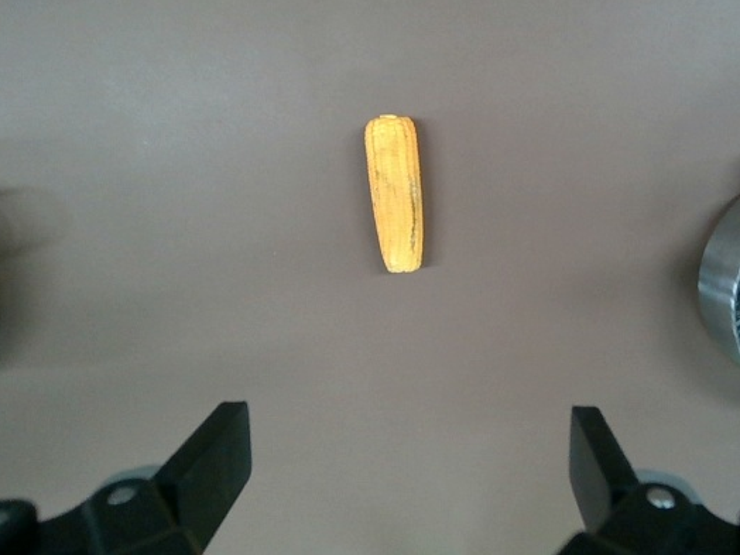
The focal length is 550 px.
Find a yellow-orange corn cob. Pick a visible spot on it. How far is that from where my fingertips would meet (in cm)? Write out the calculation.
Where the fingertips would meet: pixel (415, 418), depth ≈ 16.4 cm
Yellow-orange corn cob: pixel (397, 192), depth ≈ 52.6 cm
Forward = object depth − fingertip depth = 52.6 − 16.4 = 36.2 cm
Right of the fingertips ≈ -4.1 cm
Down from the fingertips ≈ -8.6 cm
Total distance = √(forward² + right² + down²) = √(36.2² + (-4.1)² + (-8.6)²) = 37.4 cm
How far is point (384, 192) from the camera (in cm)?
52.6
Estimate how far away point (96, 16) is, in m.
0.54
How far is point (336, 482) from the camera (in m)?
0.63
